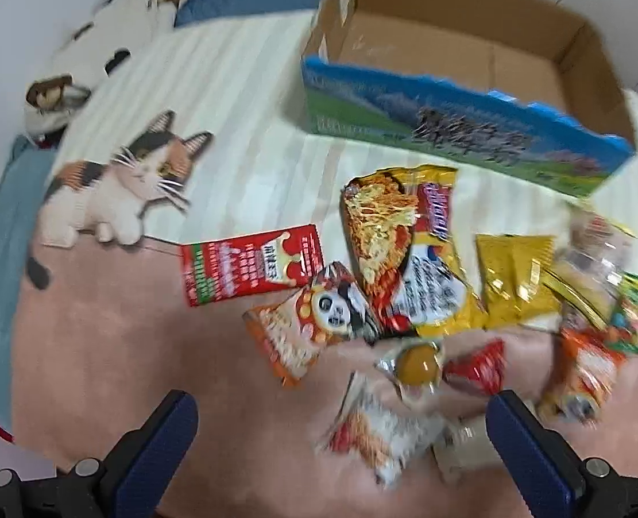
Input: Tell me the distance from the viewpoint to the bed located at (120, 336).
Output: 31.6cm.
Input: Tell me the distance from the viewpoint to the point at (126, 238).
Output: 32.2cm.
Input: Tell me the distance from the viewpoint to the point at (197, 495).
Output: 28.5cm.
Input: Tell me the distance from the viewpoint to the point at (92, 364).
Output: 30.8cm.
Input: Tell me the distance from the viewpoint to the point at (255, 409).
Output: 30.4cm.
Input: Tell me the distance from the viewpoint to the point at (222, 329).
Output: 32.2cm.
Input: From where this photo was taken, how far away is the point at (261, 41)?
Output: 38.6cm.
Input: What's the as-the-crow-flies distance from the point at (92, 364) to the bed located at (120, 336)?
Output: 5.1cm.
